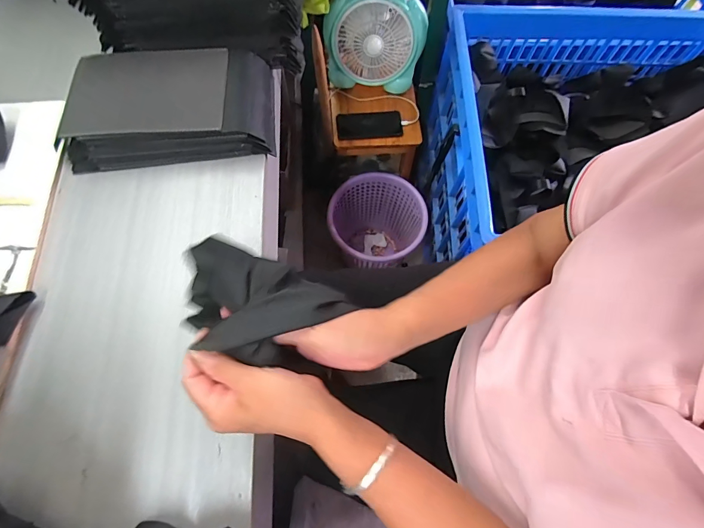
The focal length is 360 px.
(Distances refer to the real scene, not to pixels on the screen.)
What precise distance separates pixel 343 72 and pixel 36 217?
29.18 inches

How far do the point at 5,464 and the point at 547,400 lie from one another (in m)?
0.531

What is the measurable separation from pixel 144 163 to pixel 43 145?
0.488ft

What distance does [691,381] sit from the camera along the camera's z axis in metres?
0.195

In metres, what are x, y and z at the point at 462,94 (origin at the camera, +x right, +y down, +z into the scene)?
(0.242, -0.372, 0.801)

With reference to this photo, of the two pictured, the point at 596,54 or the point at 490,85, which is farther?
the point at 596,54

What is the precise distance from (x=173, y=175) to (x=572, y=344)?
1.708ft

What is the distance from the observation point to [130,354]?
1.453ft

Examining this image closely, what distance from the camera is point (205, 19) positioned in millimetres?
508

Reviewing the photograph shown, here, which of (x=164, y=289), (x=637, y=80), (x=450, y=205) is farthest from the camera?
(x=637, y=80)

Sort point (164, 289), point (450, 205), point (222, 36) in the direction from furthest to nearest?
1. point (450, 205)
2. point (222, 36)
3. point (164, 289)

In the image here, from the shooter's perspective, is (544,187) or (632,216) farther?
(544,187)

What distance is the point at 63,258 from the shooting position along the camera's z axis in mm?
459

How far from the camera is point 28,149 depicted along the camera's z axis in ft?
1.675

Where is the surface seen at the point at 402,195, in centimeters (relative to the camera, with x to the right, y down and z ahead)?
(14.8, -20.2, 107.3)

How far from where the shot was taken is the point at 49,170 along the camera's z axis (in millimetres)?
498

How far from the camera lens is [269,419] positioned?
292 millimetres

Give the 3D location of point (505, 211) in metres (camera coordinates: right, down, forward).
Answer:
(0.337, -0.117, 0.806)

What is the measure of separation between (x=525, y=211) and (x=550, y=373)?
0.565 meters

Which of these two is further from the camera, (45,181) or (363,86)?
(363,86)

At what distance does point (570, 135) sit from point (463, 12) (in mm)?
390

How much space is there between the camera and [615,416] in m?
0.233

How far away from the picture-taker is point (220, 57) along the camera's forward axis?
20.92 inches
